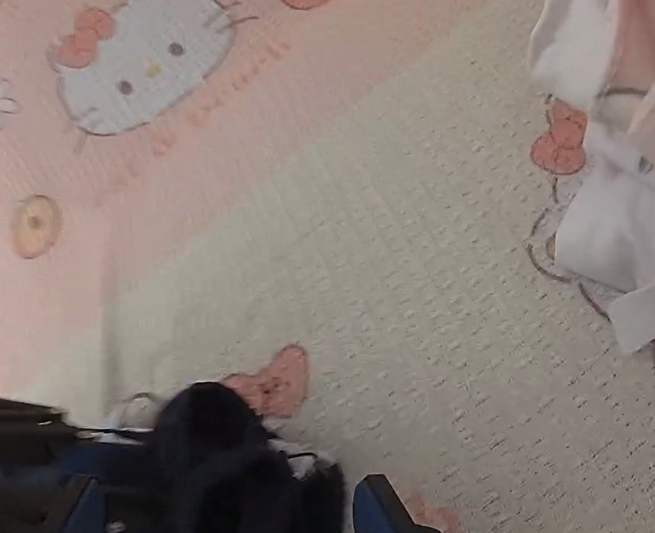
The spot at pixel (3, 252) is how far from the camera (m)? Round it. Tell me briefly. 0.39 m from the camera.
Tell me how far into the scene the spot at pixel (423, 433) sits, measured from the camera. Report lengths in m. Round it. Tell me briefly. About 0.16 m.
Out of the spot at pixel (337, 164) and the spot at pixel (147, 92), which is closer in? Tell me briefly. The spot at pixel (337, 164), by the look of it.
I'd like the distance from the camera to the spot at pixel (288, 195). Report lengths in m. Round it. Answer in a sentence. The camera is 0.27 m from the spot at pixel (288, 195).
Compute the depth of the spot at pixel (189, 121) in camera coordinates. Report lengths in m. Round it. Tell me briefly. 0.37 m, roughly.
